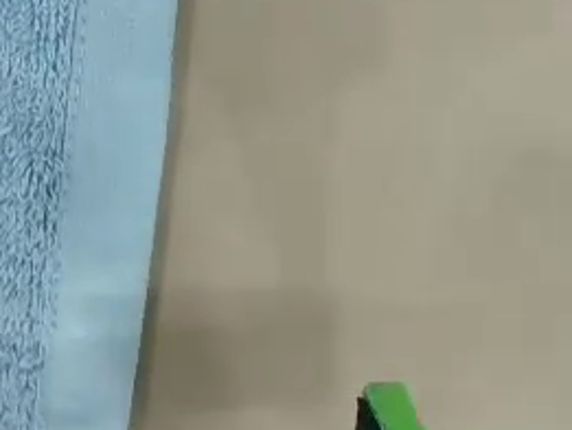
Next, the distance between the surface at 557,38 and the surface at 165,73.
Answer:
About 8.4 centimetres
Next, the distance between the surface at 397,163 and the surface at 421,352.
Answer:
About 4.5 centimetres
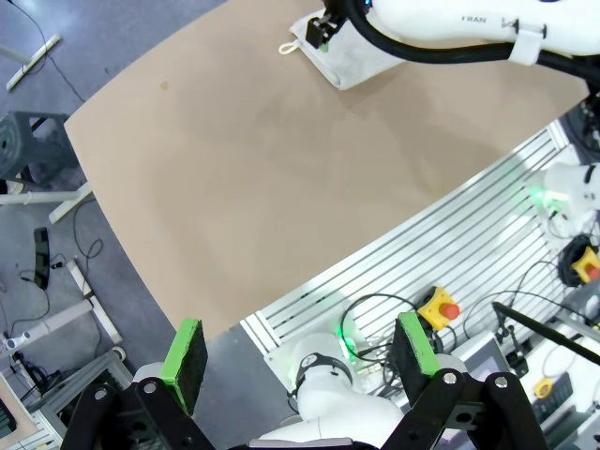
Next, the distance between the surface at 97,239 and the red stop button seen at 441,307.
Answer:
About 165.2 centimetres
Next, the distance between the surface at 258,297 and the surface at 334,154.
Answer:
About 31.8 centimetres
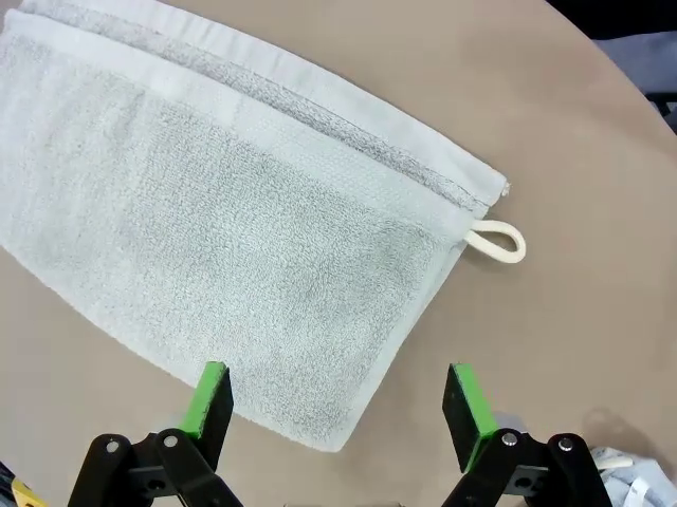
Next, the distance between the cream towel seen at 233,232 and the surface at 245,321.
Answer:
About 4.8 centimetres
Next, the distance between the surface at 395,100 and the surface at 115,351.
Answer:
About 21.9 centimetres
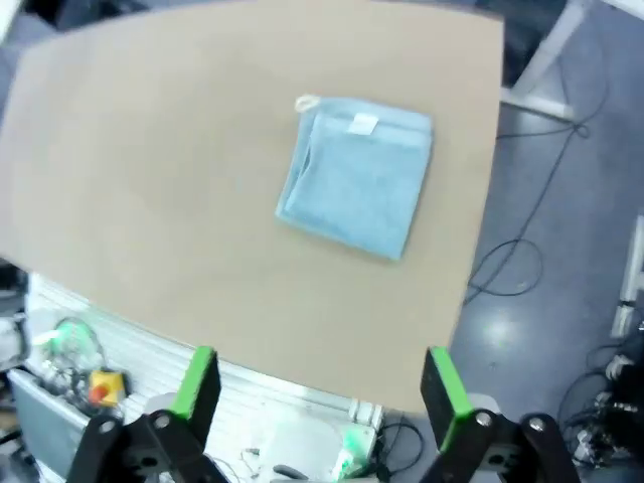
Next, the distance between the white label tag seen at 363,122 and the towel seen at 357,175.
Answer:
About 7.4 centimetres
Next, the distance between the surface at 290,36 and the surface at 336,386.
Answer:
About 53.4 centimetres
